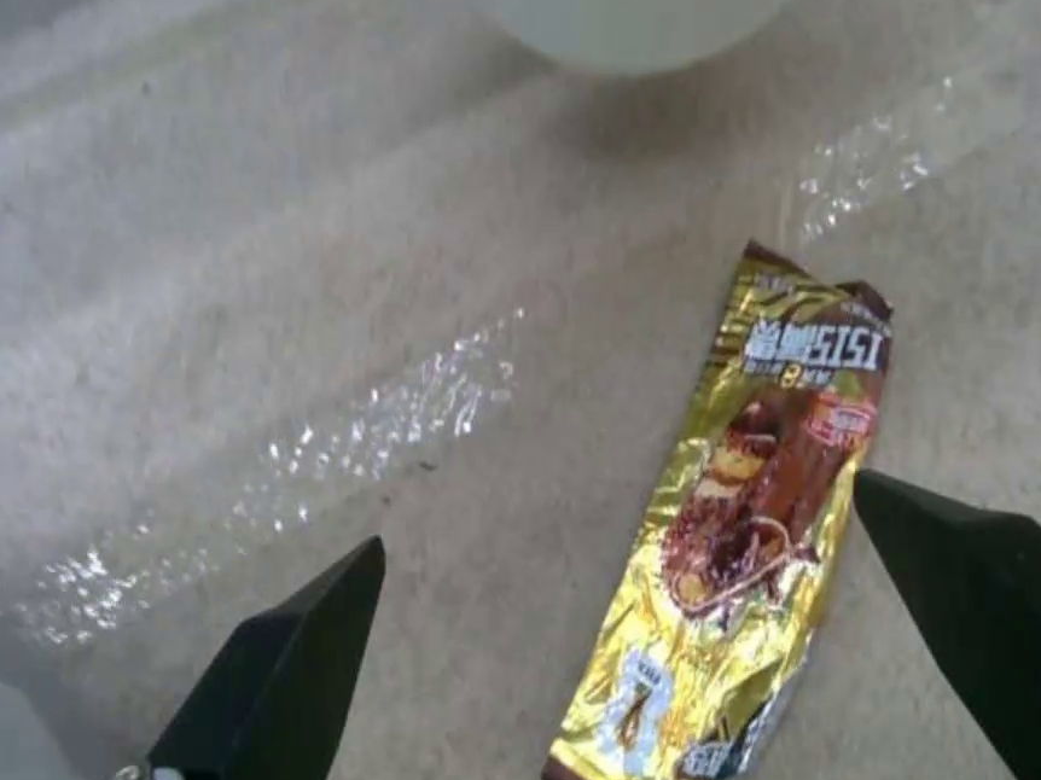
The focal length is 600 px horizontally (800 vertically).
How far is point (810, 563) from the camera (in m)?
0.231
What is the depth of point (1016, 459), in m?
0.250
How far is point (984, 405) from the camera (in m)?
0.262
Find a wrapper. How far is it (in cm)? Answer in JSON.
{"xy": [737, 537], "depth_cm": 24.0}
